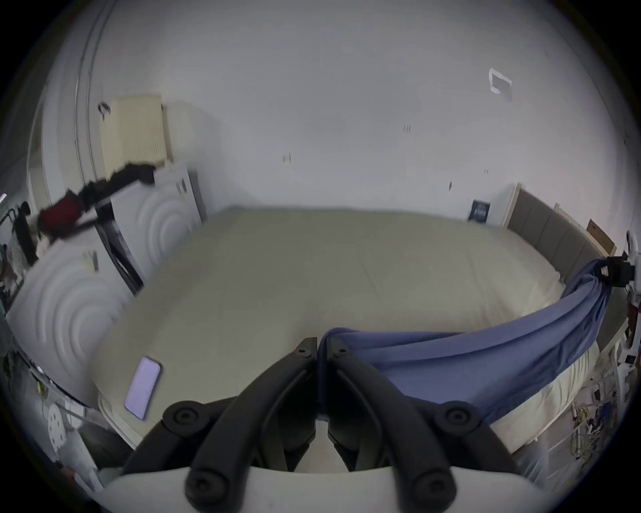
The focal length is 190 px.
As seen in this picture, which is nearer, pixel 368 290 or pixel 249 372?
pixel 249 372

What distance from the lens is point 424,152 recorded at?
2.811 ft

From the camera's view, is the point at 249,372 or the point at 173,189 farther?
the point at 173,189

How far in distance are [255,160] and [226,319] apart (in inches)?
34.25

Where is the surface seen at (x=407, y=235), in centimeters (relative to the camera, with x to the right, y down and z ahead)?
(44.2, -11.2, 89.8)

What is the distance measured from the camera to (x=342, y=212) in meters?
1.09

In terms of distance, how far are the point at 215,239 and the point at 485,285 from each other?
1.29 m

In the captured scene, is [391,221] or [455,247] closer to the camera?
[455,247]

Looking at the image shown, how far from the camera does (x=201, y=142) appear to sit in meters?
0.89

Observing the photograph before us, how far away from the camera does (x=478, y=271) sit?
663 mm

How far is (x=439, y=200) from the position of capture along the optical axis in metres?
1.00

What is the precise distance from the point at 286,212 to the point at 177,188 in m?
0.66

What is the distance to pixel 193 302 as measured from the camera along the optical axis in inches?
22.17

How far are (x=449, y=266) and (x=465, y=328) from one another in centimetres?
33.3

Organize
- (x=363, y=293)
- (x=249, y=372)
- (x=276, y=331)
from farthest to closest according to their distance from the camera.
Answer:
1. (x=363, y=293)
2. (x=276, y=331)
3. (x=249, y=372)

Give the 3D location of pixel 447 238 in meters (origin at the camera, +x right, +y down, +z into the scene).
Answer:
(0.689, -0.104, 0.885)

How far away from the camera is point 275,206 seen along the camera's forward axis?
1.11m

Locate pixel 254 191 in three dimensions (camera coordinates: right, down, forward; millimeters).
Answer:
(-402, -398, 1060)

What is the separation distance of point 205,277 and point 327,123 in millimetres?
935

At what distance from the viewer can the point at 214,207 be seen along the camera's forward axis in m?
1.13

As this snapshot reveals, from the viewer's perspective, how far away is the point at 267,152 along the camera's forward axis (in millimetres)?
931

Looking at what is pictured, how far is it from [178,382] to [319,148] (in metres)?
1.13

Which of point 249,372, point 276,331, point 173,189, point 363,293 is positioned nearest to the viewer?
point 249,372
